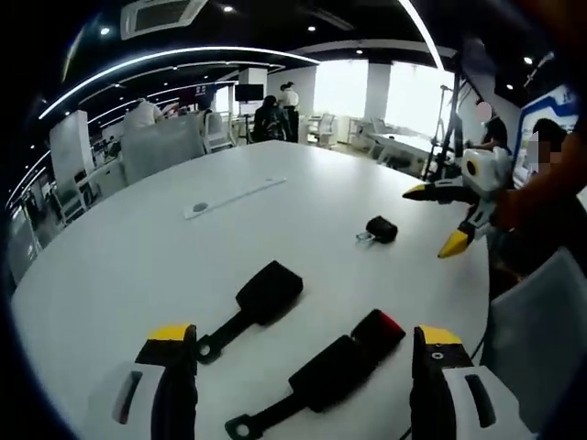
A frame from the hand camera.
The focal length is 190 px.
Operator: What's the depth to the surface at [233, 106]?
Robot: Around 3874 mm.
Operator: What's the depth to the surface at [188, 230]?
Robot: Around 341 mm.
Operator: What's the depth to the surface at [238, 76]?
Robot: Around 4197 mm.
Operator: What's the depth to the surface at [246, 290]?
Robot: Around 216 mm.
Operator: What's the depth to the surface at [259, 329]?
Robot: Around 201 mm.
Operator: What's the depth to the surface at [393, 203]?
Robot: Around 448 mm.
